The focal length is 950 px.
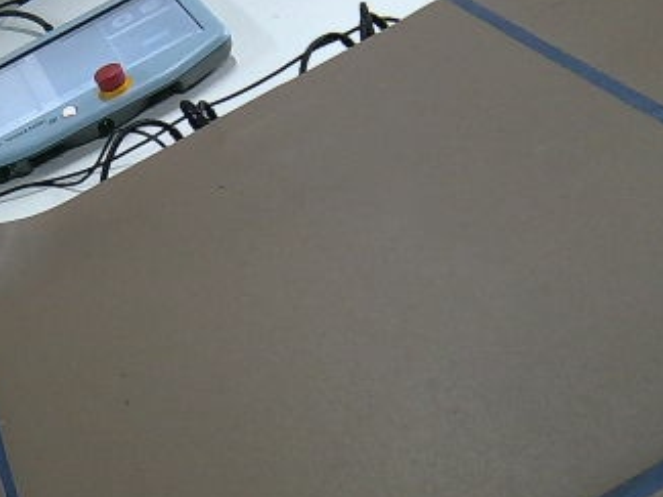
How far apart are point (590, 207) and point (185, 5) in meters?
0.623

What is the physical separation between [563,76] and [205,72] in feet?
1.416

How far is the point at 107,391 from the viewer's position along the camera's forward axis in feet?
1.611

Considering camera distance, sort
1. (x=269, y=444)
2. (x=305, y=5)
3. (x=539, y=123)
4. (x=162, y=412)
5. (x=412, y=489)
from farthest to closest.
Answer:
(x=305, y=5), (x=539, y=123), (x=162, y=412), (x=269, y=444), (x=412, y=489)

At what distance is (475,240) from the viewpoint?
1.657 ft

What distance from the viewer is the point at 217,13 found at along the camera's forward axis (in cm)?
104.6

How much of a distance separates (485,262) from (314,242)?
0.100m

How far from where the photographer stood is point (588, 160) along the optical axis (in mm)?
530

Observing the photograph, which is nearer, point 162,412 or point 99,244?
point 162,412

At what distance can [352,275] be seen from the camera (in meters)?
0.509

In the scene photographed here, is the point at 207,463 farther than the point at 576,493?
Yes

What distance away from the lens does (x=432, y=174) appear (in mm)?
557

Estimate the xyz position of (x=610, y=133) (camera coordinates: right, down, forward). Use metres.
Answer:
(0.149, -0.060, 0.541)

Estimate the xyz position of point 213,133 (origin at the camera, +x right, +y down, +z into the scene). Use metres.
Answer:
(-0.081, -0.079, 0.656)

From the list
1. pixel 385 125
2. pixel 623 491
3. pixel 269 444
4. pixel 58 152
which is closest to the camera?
pixel 623 491

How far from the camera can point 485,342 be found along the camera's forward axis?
45.0cm

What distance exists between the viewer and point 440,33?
0.671 meters

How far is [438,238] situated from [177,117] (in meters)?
0.447

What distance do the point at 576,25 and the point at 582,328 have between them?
0.261 m

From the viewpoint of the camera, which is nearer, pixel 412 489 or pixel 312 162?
pixel 412 489

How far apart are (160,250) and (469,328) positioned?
0.680 ft

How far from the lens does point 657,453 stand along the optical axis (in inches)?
15.06

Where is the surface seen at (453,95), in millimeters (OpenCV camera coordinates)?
(74, -94, 612)
